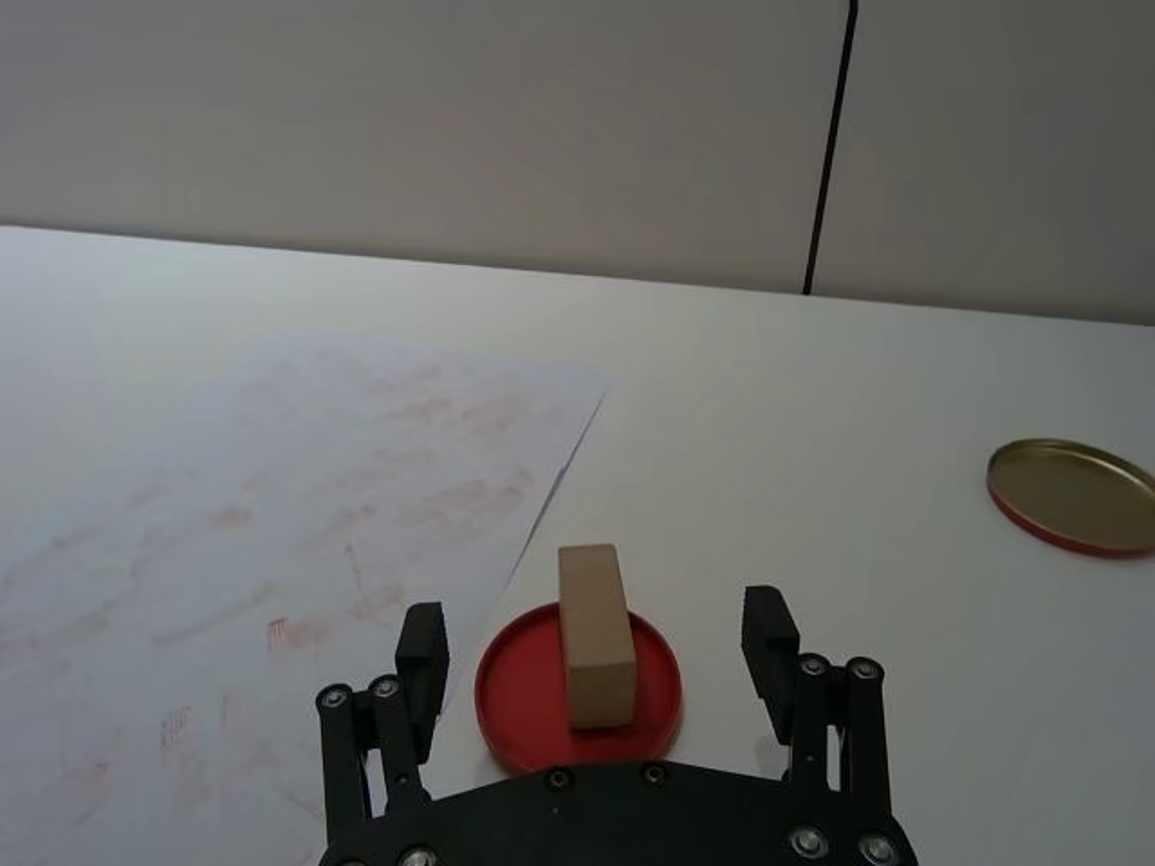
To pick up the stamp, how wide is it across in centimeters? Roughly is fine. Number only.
2

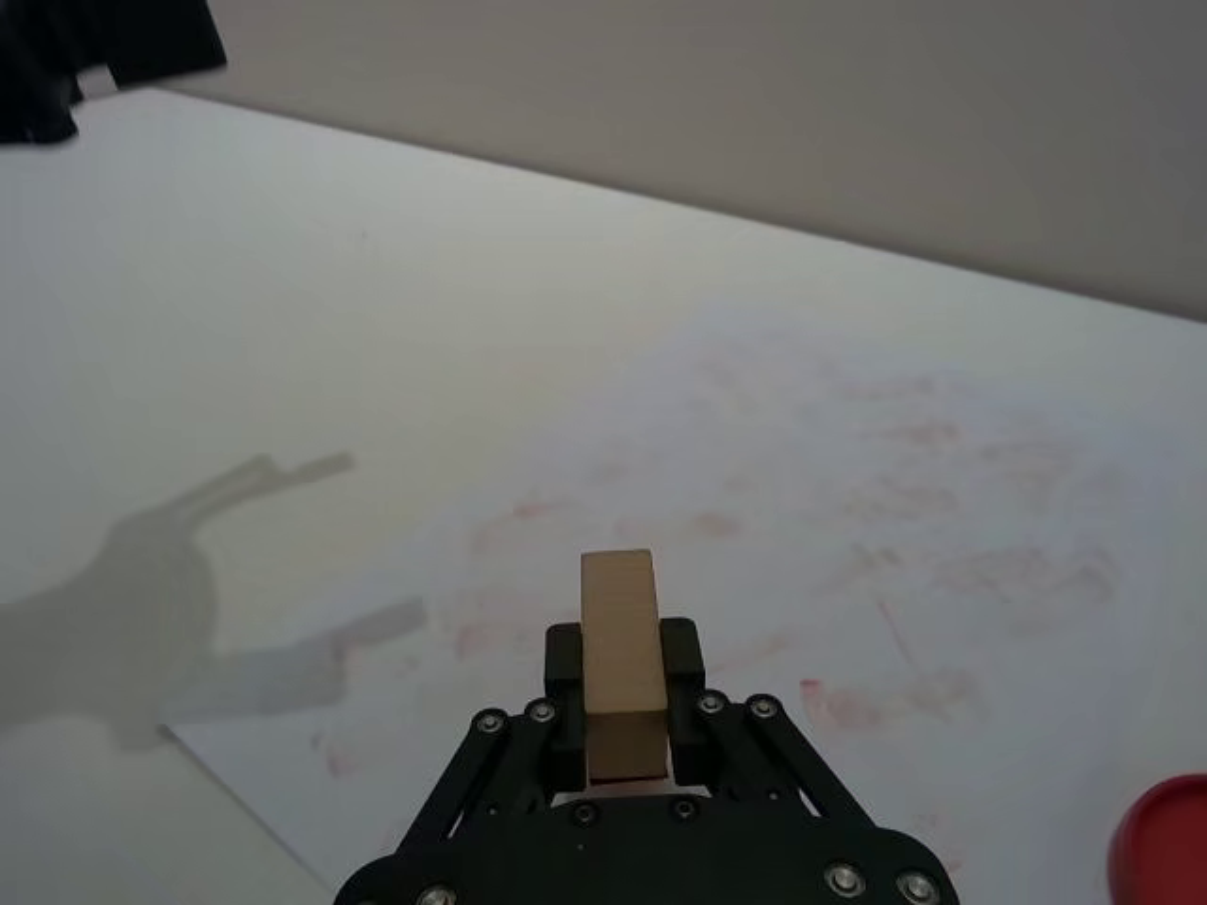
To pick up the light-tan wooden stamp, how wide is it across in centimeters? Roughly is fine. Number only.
2

